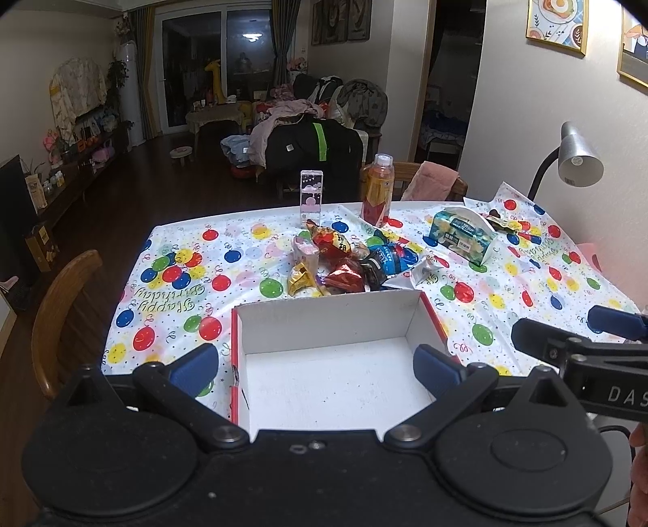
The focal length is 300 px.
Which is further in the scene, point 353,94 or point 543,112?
point 353,94

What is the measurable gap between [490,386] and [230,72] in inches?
206.27

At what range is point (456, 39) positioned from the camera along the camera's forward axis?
3.17m

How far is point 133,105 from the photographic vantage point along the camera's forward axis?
3418mm

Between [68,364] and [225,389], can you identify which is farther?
[68,364]

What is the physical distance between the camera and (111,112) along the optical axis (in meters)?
3.08

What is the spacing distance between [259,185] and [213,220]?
6.182 ft

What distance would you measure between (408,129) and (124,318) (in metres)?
2.44

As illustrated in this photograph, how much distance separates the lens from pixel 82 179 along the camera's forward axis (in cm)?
231.3

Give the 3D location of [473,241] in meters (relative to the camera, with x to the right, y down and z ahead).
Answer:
(0.367, -0.080, 0.647)

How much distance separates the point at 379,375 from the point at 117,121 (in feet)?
15.28

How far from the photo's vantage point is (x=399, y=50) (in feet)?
5.74

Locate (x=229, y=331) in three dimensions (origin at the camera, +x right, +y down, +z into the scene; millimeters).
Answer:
(-151, 94, 493)

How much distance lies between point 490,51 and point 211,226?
4.610ft

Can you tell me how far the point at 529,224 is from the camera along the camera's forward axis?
0.78 metres

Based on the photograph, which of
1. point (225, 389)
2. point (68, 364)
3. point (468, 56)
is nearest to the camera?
point (225, 389)

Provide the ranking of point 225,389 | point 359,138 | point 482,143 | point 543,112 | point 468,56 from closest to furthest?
point 225,389 → point 543,112 → point 482,143 → point 359,138 → point 468,56

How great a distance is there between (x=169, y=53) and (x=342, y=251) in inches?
197.49

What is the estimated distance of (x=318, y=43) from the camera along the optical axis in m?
3.21

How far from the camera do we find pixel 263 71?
400.2 cm

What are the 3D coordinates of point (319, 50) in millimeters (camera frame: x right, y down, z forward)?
(13, -3047, 3260)

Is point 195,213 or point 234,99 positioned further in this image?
point 234,99

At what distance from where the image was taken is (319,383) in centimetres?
43.1
